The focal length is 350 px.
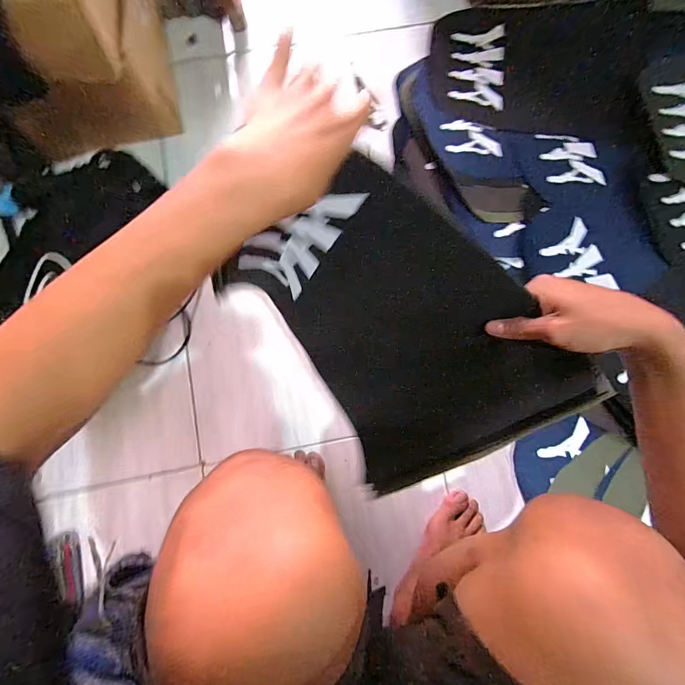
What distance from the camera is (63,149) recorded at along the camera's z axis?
629mm

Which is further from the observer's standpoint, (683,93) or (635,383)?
(683,93)

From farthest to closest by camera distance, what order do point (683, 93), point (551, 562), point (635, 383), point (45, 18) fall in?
point (683, 93) > point (45, 18) > point (635, 383) > point (551, 562)

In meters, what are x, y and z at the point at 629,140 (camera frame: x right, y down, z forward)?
(0.554, -0.391, 0.671)

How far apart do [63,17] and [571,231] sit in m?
0.818

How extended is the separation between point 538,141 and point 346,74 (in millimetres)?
407

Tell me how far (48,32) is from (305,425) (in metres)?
0.628

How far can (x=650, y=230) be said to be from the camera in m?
0.652

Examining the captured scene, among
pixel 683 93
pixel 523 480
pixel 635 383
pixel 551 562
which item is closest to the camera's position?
pixel 551 562

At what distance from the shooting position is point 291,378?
2.042ft

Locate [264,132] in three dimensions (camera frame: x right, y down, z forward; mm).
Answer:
(-49, -130, 216)

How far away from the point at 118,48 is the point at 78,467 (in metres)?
0.645

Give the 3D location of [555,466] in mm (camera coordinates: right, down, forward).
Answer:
(359, 210, 595)

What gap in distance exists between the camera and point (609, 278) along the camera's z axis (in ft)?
2.063

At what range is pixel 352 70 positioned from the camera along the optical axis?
712mm

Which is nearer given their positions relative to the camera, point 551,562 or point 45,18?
point 551,562

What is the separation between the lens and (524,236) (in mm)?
652

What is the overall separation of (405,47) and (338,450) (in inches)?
31.71

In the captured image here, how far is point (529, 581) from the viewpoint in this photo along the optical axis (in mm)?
202

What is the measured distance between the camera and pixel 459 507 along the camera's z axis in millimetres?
570

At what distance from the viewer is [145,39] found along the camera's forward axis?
54.0 cm

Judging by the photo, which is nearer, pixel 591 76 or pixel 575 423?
pixel 575 423

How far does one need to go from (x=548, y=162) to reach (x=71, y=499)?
3.437ft
